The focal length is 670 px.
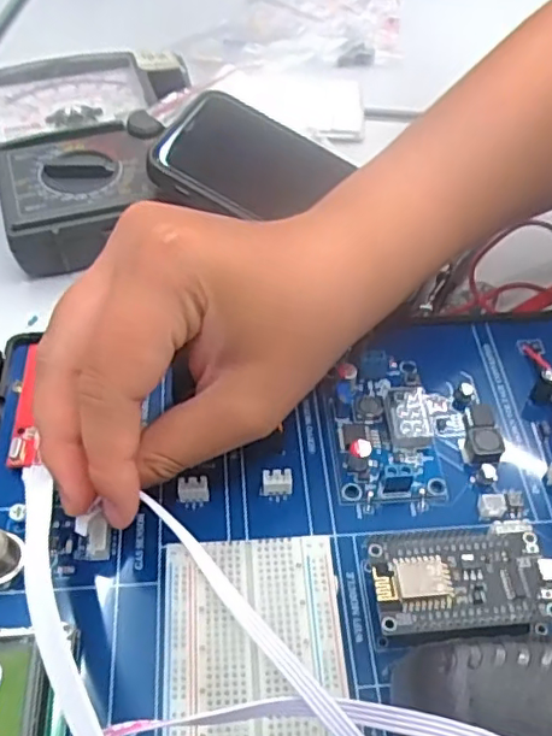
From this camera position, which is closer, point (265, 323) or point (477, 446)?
point (265, 323)

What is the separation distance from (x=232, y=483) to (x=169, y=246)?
0.302 feet

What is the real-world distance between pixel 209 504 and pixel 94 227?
0.579 feet

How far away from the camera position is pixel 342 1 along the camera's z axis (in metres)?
0.553

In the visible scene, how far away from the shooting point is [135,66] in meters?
0.434

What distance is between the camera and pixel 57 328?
203mm

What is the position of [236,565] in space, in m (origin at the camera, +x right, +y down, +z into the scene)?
(-0.013, 0.065, 0.214)

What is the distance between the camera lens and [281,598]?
0.207 meters

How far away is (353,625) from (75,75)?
0.373m

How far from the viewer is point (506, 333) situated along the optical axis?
298 millimetres

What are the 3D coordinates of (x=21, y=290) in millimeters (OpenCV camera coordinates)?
(-136, -39, 369)

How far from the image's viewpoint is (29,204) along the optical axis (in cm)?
35.2

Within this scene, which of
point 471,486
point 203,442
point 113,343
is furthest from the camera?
point 471,486

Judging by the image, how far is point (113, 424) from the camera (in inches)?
7.65

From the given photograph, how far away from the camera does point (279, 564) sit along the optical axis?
214 mm

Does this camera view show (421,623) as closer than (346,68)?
Yes

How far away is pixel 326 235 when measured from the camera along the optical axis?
8.98 inches

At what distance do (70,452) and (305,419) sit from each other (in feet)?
0.312

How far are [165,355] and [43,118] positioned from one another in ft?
0.879

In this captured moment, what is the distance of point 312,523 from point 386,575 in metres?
0.036

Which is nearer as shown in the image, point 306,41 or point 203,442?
point 203,442

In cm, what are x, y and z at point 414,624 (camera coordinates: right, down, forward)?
(4.3, 7.9, 19.7)

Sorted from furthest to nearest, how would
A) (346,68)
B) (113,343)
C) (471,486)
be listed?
(346,68) → (471,486) → (113,343)
